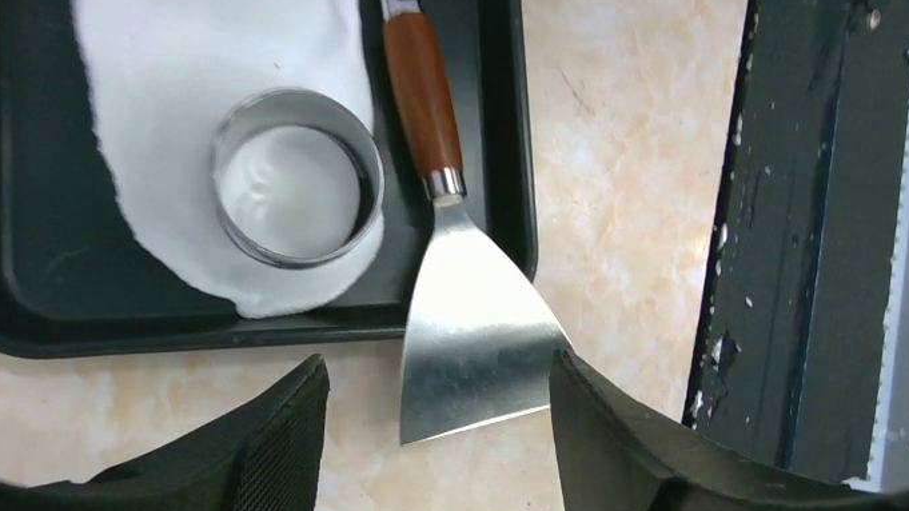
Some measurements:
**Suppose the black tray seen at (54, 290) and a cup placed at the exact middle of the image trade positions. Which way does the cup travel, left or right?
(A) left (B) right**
(A) left

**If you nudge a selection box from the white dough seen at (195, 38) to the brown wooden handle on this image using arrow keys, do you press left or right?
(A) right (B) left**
(A) right

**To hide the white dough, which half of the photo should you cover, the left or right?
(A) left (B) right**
(A) left

